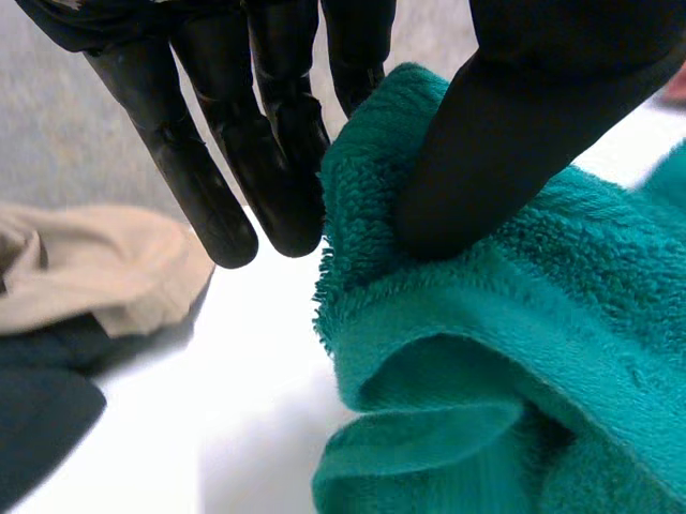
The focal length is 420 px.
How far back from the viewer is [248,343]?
1.083 feet

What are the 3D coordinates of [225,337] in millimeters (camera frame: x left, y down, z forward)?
(97, 63, 342)

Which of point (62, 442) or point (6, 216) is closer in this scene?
point (62, 442)

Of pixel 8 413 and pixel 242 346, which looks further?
pixel 242 346

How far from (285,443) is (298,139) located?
0.18 meters

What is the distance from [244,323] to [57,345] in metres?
0.13

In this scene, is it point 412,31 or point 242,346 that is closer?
point 242,346

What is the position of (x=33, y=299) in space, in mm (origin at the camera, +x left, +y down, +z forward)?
(206, 26, 277)

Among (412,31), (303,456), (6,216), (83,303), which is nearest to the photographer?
(303,456)

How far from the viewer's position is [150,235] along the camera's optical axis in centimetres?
38.2

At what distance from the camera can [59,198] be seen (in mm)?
561

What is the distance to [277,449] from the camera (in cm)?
23.8

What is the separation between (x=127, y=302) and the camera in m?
0.29

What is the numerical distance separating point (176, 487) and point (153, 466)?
0.083ft

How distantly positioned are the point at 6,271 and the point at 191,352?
0.484 ft

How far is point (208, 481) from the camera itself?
0.23 metres

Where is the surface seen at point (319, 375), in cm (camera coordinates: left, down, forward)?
(1.6, 7.7, 28.2)

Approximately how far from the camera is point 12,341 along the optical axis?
0.28m

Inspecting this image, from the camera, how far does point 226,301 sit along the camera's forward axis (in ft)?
1.29

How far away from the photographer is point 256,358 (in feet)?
1.02

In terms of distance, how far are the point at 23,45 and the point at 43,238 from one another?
29.8 cm

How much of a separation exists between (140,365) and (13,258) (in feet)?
0.41

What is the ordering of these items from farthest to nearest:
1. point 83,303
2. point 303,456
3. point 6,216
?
1. point 6,216
2. point 83,303
3. point 303,456
